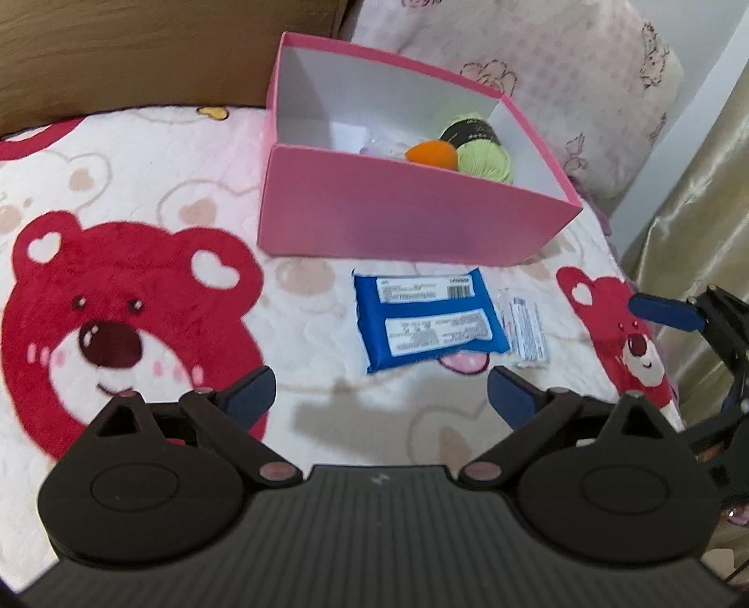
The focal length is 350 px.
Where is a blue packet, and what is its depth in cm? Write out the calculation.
Pixel: (412, 319)
Endpoints: (424, 276), (436, 358)
Size in the image = √((436 - 424)² + (358 - 276)²) = 83 px
Actual size ≈ 7.2 cm
Distance from the camera = focal length × actual size / size in the image = 350 × 7.2 / 83 = 30.4 cm
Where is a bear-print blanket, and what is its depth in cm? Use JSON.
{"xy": [136, 277], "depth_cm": 22.3}
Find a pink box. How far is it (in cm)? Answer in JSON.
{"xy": [331, 201], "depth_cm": 23.4}
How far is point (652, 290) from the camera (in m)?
0.632
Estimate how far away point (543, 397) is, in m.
0.097
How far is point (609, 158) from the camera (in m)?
0.514
